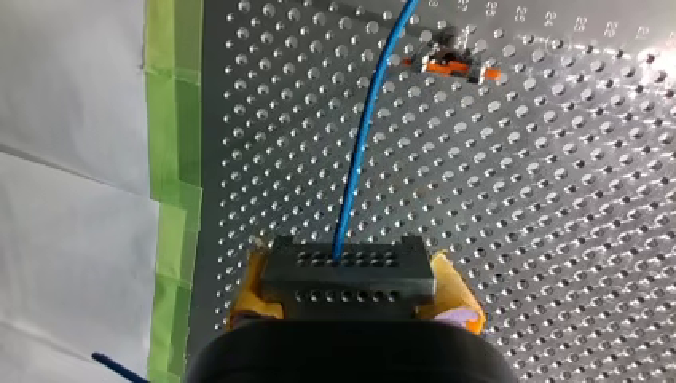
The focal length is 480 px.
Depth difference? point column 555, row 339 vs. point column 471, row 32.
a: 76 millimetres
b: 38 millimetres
a
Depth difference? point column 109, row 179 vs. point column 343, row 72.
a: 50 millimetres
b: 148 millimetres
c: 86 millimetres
c
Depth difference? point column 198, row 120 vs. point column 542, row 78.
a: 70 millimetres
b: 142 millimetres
a
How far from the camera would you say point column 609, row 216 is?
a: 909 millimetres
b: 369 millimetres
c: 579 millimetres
b
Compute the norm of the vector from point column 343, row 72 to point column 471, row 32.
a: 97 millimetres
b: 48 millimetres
a
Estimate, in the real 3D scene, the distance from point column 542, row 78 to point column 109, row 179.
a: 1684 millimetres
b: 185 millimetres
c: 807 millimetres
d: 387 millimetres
d
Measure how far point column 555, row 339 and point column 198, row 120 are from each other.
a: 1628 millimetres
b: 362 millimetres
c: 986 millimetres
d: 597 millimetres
b
